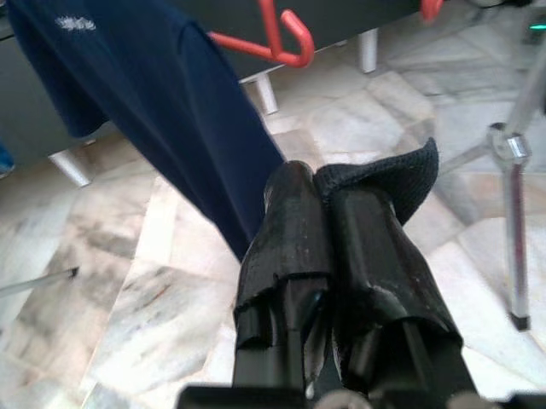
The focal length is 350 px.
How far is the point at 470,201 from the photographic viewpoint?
846 millimetres

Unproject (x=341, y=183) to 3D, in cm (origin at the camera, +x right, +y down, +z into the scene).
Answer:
(1.4, -0.4, 7.1)

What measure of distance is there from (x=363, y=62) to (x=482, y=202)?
63.1 centimetres

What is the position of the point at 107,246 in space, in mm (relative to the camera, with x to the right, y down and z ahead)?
(-495, 138, 1036)

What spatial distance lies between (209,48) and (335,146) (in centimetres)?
88.5

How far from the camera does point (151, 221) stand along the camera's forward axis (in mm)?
1056

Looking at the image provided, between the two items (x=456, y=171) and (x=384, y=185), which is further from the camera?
(x=456, y=171)

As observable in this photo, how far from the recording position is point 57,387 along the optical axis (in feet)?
2.700

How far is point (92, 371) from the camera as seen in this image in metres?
0.824

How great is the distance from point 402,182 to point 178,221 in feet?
3.291

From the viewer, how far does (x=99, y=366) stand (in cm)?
82.6

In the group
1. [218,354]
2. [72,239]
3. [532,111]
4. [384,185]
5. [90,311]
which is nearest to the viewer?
[384,185]

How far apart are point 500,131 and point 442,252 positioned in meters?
0.342

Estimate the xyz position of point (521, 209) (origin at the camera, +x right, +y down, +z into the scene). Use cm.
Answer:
(40.7, 1.4, 56.6)

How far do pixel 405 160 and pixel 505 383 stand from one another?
2.472 feet

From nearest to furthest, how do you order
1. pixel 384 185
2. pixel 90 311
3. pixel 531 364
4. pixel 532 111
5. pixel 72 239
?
pixel 384 185 < pixel 532 111 < pixel 531 364 < pixel 90 311 < pixel 72 239

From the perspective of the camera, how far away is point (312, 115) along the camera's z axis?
1162mm

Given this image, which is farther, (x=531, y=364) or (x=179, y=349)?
(x=179, y=349)

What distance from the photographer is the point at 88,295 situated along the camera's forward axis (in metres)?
0.953

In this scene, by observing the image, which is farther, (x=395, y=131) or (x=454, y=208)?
(x=395, y=131)

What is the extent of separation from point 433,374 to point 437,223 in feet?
2.795

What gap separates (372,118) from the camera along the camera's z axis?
1.085 m

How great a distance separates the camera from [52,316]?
940mm
